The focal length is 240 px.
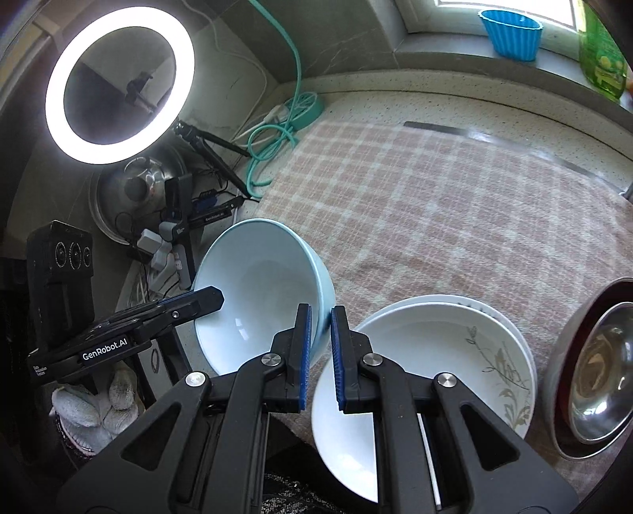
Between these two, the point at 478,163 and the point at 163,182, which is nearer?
the point at 478,163

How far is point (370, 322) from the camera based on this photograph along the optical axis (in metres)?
0.181

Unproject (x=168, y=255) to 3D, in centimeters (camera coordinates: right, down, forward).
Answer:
(-36.2, 1.2, 51.4)

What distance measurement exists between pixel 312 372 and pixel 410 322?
13.2cm

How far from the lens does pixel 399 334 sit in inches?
7.13

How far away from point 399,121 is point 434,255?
263mm

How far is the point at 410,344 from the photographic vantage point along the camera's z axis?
18.4 centimetres

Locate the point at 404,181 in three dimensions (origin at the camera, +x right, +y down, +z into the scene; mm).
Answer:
(106, -84, 276)

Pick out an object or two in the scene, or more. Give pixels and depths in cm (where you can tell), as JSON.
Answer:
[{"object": "dark red bowl", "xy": [565, 377]}, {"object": "ring light", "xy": [118, 85]}, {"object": "white bowl", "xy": [427, 344], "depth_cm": 17.9}]

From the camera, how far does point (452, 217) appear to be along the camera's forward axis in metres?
0.231

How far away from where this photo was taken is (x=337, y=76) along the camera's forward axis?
43.2 cm

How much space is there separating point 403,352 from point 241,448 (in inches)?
6.98

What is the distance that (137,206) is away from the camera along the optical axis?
19.80 inches

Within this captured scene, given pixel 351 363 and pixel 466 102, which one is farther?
pixel 466 102

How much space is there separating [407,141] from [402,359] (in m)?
0.274

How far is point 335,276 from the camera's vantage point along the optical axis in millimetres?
273

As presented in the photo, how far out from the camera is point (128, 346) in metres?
0.100

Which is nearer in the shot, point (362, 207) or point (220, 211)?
point (362, 207)
